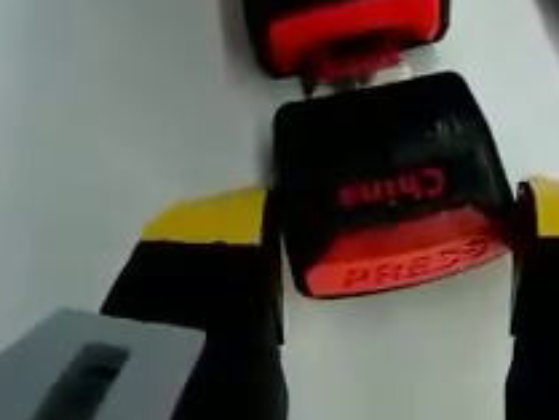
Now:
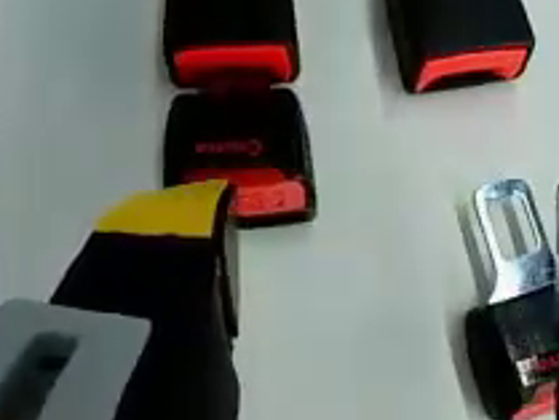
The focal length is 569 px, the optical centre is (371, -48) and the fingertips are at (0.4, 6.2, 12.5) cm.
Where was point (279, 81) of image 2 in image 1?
[424, 46]
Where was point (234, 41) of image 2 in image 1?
out of view
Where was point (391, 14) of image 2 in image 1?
out of view
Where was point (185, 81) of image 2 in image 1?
[284, 61]
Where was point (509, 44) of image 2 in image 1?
out of view
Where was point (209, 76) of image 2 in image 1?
[321, 49]
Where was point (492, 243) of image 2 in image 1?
out of view
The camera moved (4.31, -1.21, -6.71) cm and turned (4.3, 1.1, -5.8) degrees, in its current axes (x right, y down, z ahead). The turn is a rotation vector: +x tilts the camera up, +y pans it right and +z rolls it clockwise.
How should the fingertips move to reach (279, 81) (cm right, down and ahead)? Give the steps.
Same point in image 1: (424, 46)
Lens distortion: small
Without the rotation = (424, 46) rotated by (-4.3, -1.1, 5.8) degrees = (402, 95)
Disparity in x = 402 − 279 = 123 px
Pixels from centre = 402 − 371 = 31 px
Depth = (focal length × move right − pixels from centre × move ahead) ÷ disparity = (569 × 4.31 − 31 × (-6.71)) ÷ 123 = (2452.39 − (-208.01)) ÷ 123 = 2660.4 ÷ 123 = 21.6 cm
Right of the camera ≈ -3.6 cm
Down from the camera ≈ 5.1 cm
Offset = (right, down, depth) − fingertips = (-3.6, 5.1, 21.6) − (0.4, 6.2, 12.5) = (-4.0, -1.1, 9.1) cm
If I closed now, would that point be between the fingertips? no
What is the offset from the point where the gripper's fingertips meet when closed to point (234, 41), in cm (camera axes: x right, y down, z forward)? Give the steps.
Same point in image 1: out of view, so can't triangulate
Depth by eye ≈ 20.0 cm
Right of the camera ≈ -5.0 cm
Down from the camera ≈ 3.2 cm
Offset = (right, down, depth) − fingertips = (-5.0, 3.2, 20.0) − (0.4, 6.2, 12.5) = (-5.4, -3.0, 7.5) cm
If I closed now, would that point be between the fingertips? no
